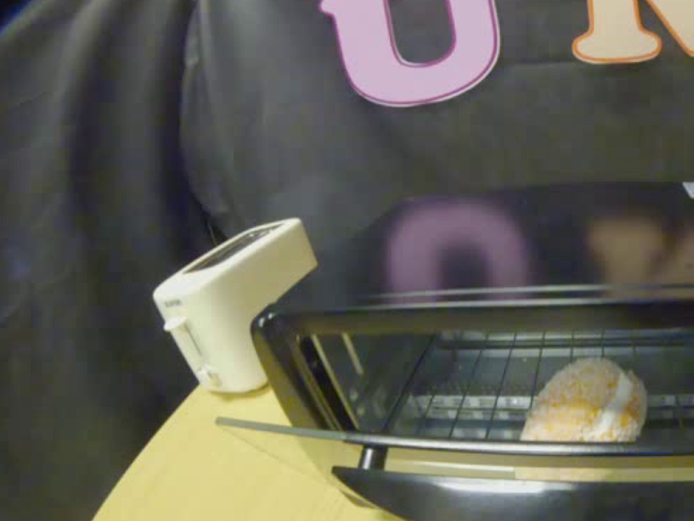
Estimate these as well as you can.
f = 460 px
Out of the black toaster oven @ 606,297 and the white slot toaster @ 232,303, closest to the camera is the black toaster oven.
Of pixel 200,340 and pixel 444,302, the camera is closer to pixel 444,302.
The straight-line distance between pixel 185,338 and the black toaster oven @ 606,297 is 479 millimeters.
